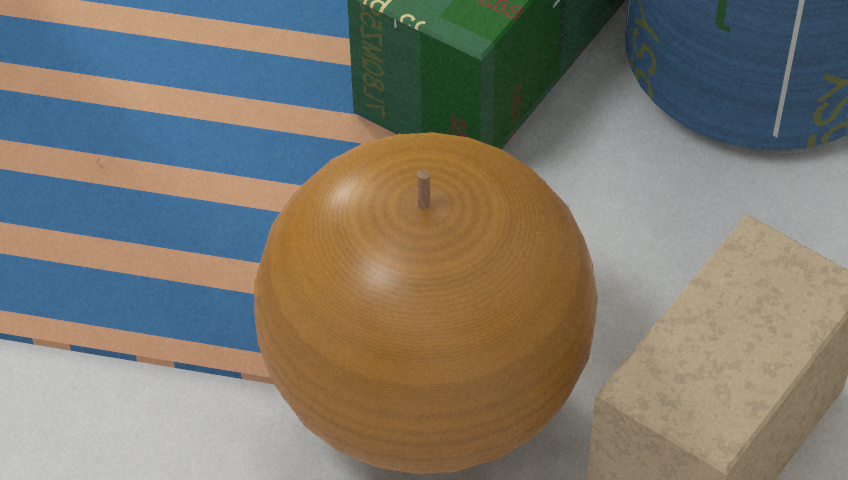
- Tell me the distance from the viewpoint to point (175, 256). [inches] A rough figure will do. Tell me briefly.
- Estimated at 20in.
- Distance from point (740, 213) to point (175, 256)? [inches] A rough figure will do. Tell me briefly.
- Best guess: 6in.
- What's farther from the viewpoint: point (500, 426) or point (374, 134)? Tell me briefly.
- Point (374, 134) is farther.
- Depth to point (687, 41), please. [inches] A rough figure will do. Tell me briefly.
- I'd estimate 20in.
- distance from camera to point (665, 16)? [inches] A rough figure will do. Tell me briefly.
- The camera is 20in from point (665, 16).
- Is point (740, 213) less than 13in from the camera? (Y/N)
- N
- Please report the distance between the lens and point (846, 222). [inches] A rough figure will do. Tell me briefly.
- I'd estimate 20in.
